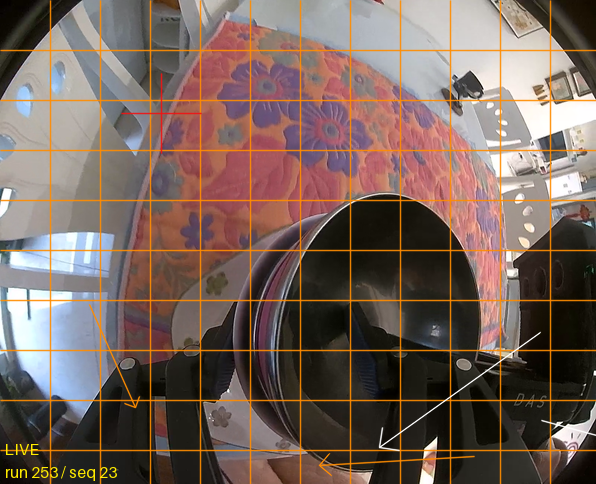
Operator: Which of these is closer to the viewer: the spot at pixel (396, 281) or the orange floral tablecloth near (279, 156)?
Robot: the spot at pixel (396, 281)
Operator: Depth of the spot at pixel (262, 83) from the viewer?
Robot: around 0.198 m
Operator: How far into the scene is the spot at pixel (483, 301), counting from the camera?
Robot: around 0.334 m
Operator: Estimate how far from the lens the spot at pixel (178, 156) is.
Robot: around 0.161 m
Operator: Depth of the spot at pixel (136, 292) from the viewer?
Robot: around 0.141 m
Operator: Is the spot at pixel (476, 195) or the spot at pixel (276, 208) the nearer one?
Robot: the spot at pixel (276, 208)
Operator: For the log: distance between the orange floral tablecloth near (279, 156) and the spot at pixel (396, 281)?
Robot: around 0.143 m
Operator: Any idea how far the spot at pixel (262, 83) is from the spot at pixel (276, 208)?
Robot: around 0.144 m
